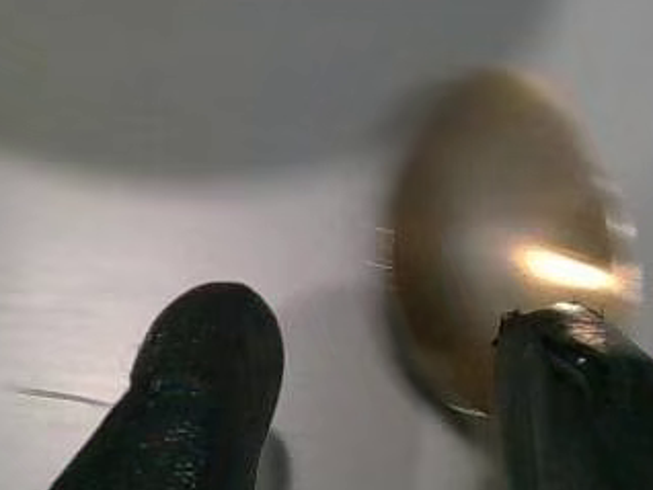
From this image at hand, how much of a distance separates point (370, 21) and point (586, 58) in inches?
1.82

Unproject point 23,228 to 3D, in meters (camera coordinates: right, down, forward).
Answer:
(-0.052, -0.003, 0.142)

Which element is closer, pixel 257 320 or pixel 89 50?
pixel 257 320

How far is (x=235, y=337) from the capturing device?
0.089 m

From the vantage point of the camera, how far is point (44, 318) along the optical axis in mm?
134

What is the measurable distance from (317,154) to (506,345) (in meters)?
0.064

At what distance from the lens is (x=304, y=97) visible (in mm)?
162

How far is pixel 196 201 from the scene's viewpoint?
0.148m

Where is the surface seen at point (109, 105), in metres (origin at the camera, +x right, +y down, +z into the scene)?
(-0.041, -0.026, 0.158)

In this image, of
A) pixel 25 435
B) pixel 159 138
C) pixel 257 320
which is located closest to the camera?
pixel 257 320

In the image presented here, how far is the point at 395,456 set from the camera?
128 millimetres

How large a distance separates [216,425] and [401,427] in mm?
62

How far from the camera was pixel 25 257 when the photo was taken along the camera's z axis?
5.48 inches

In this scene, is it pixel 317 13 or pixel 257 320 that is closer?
pixel 257 320

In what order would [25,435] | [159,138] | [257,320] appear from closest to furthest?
[257,320]
[25,435]
[159,138]

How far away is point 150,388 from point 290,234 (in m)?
0.073

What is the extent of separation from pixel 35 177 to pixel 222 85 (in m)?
0.040

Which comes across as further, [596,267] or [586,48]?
[586,48]

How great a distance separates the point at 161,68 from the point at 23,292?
5.3 cm

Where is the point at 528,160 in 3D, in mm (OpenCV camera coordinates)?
(35, -15, 147)

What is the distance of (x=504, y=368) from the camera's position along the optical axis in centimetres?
10.5

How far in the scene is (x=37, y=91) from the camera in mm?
158

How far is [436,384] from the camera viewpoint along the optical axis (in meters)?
0.134
